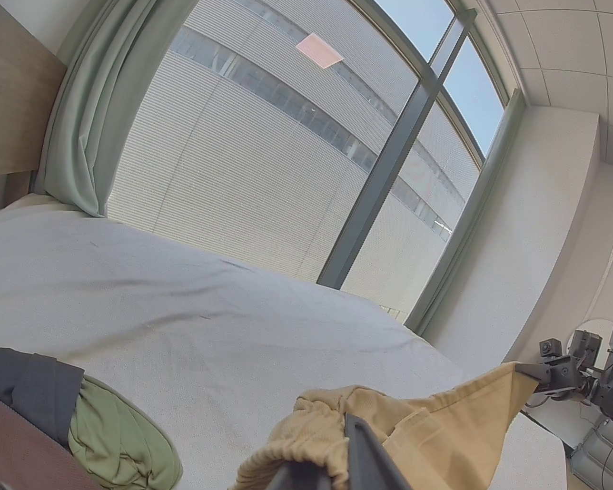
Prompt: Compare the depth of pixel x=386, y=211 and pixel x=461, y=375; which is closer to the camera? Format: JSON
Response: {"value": "pixel x=461, y=375"}

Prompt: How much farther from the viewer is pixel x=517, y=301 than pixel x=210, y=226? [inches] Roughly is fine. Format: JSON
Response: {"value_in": 12}

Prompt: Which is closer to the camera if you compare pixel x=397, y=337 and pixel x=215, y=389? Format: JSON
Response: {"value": "pixel x=215, y=389"}

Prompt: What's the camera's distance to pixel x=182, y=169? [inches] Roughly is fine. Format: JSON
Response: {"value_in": 42}

